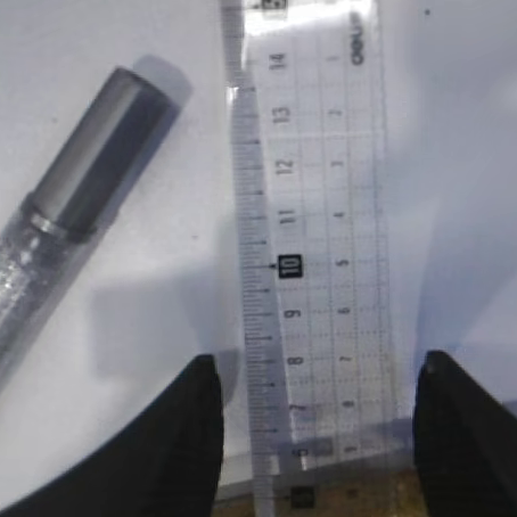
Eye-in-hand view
Q1. If I'm the end effector, what's the offset to the gold glitter glue at column 411, row 500 from my fingertips, in mm?
A1. 21 right, 28 down, 10 back

